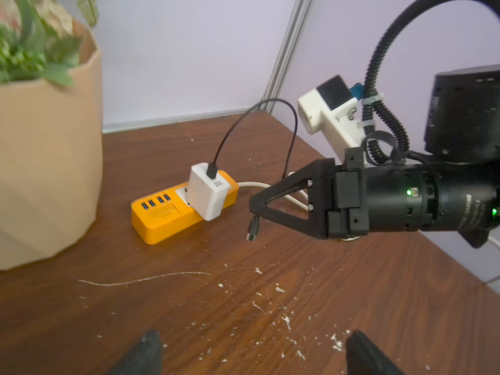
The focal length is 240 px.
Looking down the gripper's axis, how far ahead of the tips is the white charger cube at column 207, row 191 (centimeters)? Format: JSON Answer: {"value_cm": 20.3}
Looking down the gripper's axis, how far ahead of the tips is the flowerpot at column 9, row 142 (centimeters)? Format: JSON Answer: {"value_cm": 8.4}
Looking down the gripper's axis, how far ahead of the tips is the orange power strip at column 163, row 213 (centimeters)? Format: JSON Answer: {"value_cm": 19.8}
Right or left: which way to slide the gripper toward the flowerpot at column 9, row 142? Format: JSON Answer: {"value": "left"}
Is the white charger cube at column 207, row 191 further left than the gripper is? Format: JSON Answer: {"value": true}
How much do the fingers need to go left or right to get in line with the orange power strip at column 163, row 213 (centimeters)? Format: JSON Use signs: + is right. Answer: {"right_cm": -11.1}
